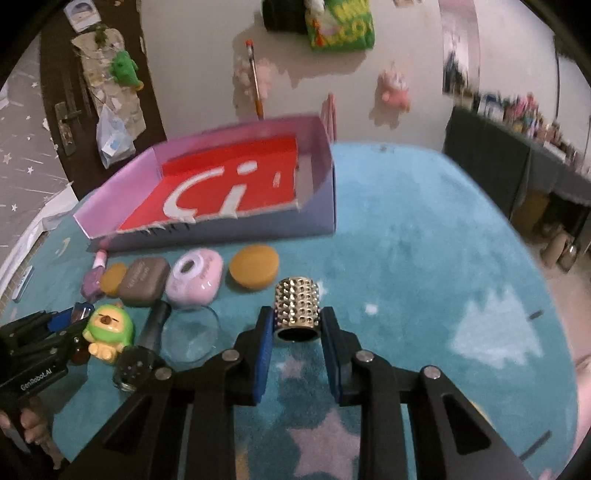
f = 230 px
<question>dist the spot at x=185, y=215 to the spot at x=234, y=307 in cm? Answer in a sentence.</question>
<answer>The vector from the spot at x=185, y=215 to the spot at x=234, y=307 has a length of 15.7 cm.</answer>
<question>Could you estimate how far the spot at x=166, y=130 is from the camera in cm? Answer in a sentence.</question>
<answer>Measured from the camera, the spot at x=166, y=130 is 114.1 cm away.</answer>
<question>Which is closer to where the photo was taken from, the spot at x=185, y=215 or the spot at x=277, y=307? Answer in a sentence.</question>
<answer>The nearer to the camera, of the spot at x=185, y=215 and the spot at x=277, y=307, is the spot at x=277, y=307.</answer>
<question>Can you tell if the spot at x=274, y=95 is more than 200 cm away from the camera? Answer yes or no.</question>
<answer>No</answer>
